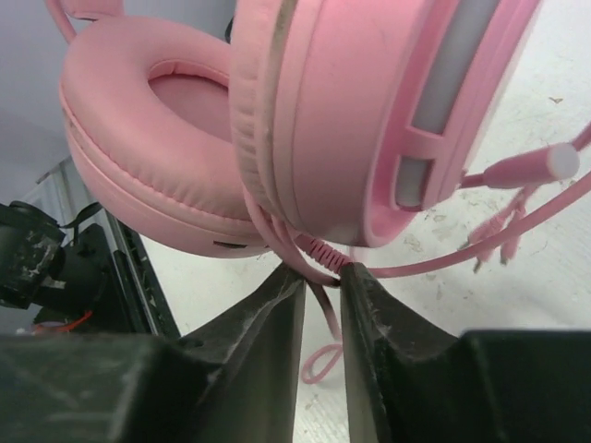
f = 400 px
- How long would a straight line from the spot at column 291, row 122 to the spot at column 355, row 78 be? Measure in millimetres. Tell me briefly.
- roughly 15 mm
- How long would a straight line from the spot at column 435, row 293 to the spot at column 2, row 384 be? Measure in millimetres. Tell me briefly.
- roughly 316 mm
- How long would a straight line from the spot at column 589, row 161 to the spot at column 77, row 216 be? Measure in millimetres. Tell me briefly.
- roughly 606 mm
